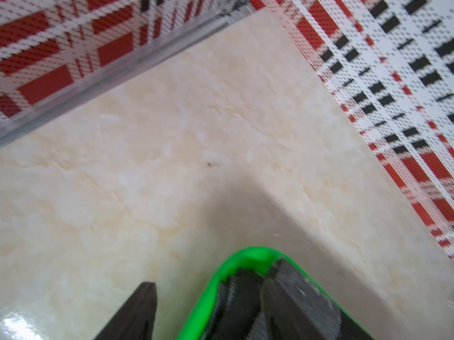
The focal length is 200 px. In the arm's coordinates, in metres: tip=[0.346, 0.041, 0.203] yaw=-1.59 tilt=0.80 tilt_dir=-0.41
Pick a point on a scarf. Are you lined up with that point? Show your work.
Scarf: at (236, 298)
Spot straight below the gripper: (155, 254)
Error right in the picture ≈ 0.059 m
Error up in the picture ≈ -0.029 m
Picture right, in the arm's axes = (cos(yaw), sin(yaw)) = (cos(-1.59), sin(-1.59)) = (-0.019, -1.000)
Picture up, in the arm's axes = (-sin(yaw), cos(yaw)) = (1.000, -0.019)
Move = error right × picture right + error up × picture up = 0.059 × (-0.019, -1.000) + (-0.029) × (1.000, -0.019) = (-0.030, -0.058) m
New position = tip + move = (0.346, 0.041) + (-0.030, -0.058) = (0.316, -0.017) m
Length of the move = √((-0.030)² + (-0.058)²) = 0.065 m
Lined up (within 0.02 m)? 0.065 ≥ 0.02, so no
